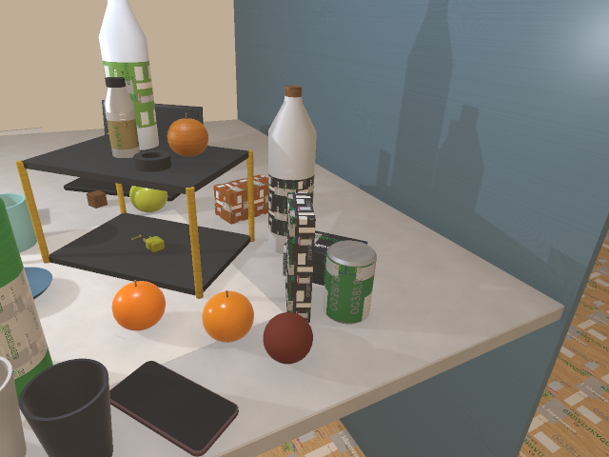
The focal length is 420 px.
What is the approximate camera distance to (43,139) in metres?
1.503

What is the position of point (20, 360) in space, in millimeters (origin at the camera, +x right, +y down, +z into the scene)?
(-318, 147, 468)

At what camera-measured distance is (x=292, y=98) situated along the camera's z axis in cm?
72.1

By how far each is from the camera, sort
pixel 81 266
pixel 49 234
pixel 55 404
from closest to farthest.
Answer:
1. pixel 55 404
2. pixel 81 266
3. pixel 49 234

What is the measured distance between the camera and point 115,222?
0.899 metres

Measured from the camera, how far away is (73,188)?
1071 mm

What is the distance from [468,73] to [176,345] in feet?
2.290

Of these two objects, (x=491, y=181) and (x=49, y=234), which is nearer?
(x=491, y=181)

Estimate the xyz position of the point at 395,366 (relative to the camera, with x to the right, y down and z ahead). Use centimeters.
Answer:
(12.3, 18.6, 56.5)

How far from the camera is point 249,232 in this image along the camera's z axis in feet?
2.814

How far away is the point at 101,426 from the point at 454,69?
0.811m

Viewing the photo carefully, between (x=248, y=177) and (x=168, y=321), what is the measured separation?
1.020ft

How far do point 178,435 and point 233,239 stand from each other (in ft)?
1.466

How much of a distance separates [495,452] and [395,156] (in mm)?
694

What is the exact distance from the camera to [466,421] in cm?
96.2

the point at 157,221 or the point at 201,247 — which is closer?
the point at 201,247

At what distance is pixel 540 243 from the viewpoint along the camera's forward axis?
72.1 centimetres

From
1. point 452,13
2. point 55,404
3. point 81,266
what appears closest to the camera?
point 55,404

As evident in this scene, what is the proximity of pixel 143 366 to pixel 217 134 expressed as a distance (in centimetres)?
125.7

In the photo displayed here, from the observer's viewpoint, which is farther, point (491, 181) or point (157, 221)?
point (157, 221)

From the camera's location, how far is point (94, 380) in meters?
0.424

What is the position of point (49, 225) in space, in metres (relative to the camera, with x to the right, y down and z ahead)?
(-0.548, -0.007, 0.900)

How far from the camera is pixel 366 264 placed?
1.950 feet
